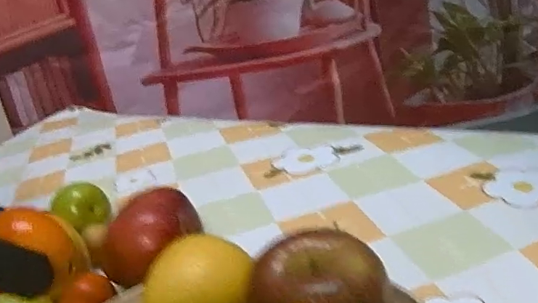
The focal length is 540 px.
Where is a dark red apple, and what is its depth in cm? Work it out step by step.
Position in the image: (161, 213)
Endpoints: (102, 268), (187, 197)
Apparent size = √((187 − 102)² + (268 − 197)²) = 111 px
Real size ≈ 6.3 cm
Distance = focal length × real size / apparent size = 540 × 6.3 / 111 = 30.6 cm
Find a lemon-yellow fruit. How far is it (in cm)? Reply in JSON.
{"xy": [197, 279], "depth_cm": 23.3}
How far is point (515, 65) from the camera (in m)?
1.12
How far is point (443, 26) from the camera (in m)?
1.05
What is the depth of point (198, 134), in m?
0.55
